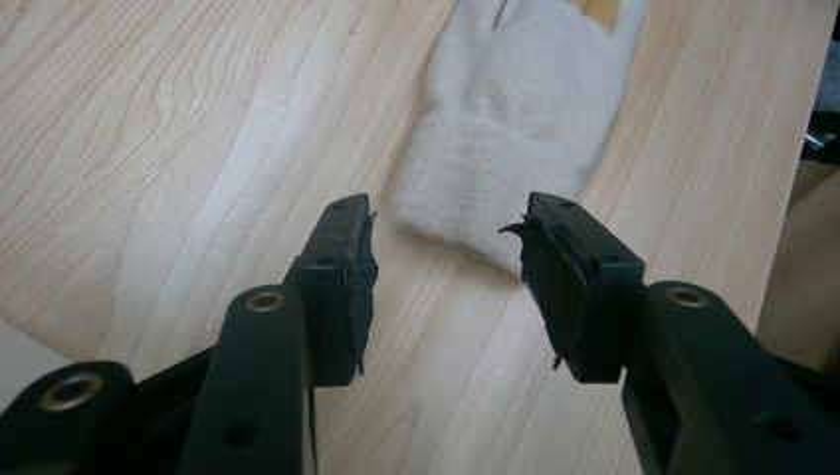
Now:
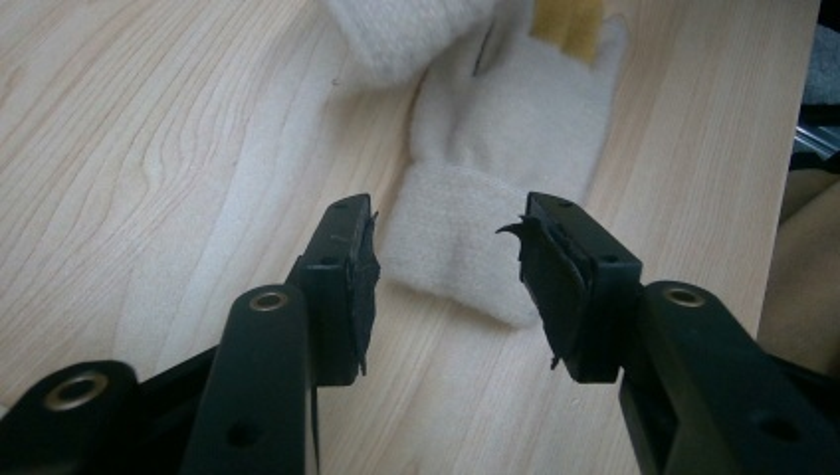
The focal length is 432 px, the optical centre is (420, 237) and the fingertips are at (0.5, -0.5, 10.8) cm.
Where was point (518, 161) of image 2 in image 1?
[534, 114]
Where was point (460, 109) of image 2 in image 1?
[479, 60]
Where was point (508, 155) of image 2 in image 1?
[524, 107]
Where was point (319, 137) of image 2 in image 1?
[334, 83]
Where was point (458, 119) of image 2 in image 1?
[476, 70]
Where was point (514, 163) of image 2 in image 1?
[530, 115]
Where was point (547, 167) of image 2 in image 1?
[563, 123]
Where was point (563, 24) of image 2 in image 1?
out of view
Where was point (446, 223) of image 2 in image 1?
[459, 170]
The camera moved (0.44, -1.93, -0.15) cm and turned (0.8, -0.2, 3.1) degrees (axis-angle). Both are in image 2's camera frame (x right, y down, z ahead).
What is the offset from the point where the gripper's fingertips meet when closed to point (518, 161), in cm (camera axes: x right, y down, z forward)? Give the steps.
Match in image 1: (534, 114)
Lens distortion: small
With the camera's turn undone = (534, 114) rotated by (-0.8, 0.2, -3.1) degrees = (529, 114)
Parallax in y = 114 - 161 = -47 px
Pixels from centre = 114 - 237 = -123 px
Depth = (focal length * move down - pixels from centre * move ahead) / parallax = (432 * (-1.93) - (-123) * (-0.15)) / (-47) = (-833.76 - 18.45) / (-47) = -852.21 / (-47) = 18.1 cm
Right of the camera = (x - centre x) * depth / focal length = (518 - 420) * 18.1 / 432 = 4.1 cm
Down from the camera = (y - centre y) * depth / focal length = (161 - 237) * 18.1 / 432 = -3.2 cm
Offset = (right, down, depth) - fingertips = (4.1, -3.2, 18.1) - (0.5, -0.5, 10.8) = (3.6, -2.7, 7.3) cm
Between the fingers? no
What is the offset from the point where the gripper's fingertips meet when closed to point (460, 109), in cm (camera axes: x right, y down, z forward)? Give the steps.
Match in image 1: (479, 60)
Lens distortion: small
With the camera's turn undone = (479, 60) rotated by (-0.8, 0.2, -3.1) degrees = (471, 64)
Parallax in y = 64 - 109 = -45 px
Pixels from centre = 64 - 237 = -173 px
Depth = (focal length * move down - pixels from centre * move ahead) / parallax = (432 * (-1.93) - (-173) * (-0.15)) / (-45) = (-833.76 - 25.95) / (-45) = -859.71 / (-45) = 19.1 cm
Right of the camera = (x - centre x) * depth / focal length = (460 - 420) * 19.1 / 432 = 1.8 cm
Down from the camera = (y - centre y) * depth / focal length = (109 - 237) * 19.1 / 432 = -5.7 cm
Offset = (right, down, depth) - fingertips = (1.8, -5.7, 19.1) - (0.5, -0.5, 10.8) = (1.3, -5.2, 8.3) cm
Between the fingers? no
